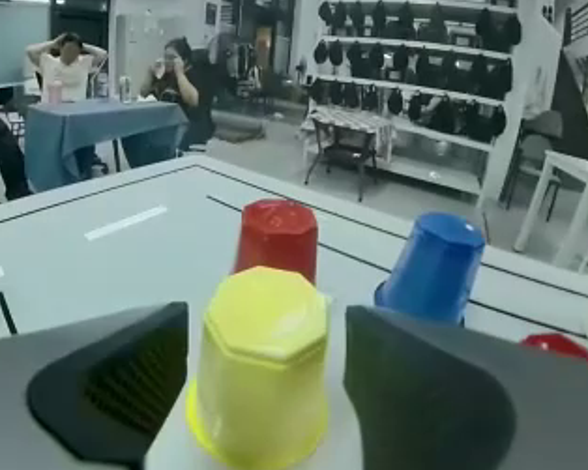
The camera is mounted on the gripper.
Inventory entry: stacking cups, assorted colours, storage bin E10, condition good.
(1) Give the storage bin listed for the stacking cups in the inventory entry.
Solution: The stacking cups are listed in storage bin E10.
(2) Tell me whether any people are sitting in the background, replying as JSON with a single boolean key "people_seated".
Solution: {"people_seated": true}
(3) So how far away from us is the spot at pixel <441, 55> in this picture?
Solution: About 7.0 ft from the camera.
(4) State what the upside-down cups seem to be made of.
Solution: Plastic, by the look of it
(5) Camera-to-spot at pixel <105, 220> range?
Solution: I'd say 0.9 ft.
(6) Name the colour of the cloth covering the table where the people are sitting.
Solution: Blue
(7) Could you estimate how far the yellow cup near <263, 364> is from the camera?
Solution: 0.3 ft.
